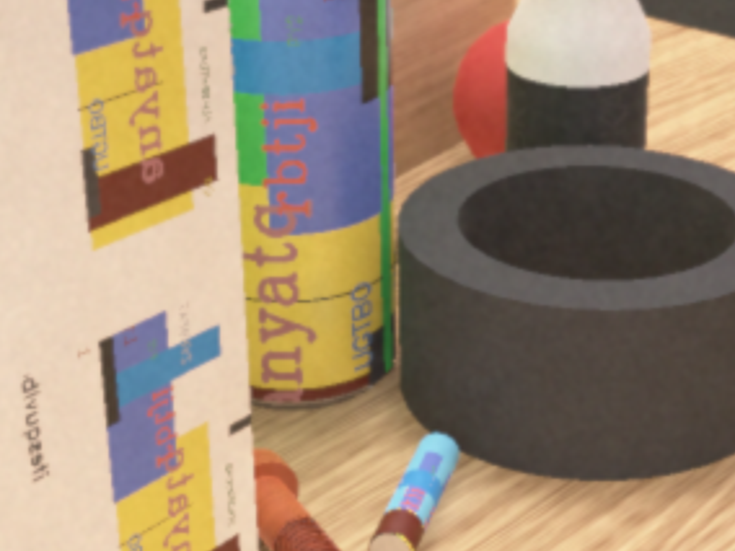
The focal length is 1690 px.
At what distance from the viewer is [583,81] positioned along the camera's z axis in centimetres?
50.1

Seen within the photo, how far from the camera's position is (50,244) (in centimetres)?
28.9

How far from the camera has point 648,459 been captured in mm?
421

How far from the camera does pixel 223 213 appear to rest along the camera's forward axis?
1.041ft

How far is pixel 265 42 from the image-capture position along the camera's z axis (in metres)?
0.411

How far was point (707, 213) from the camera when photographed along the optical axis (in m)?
0.469

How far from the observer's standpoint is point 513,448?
426 mm

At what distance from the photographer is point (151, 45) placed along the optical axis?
292 millimetres
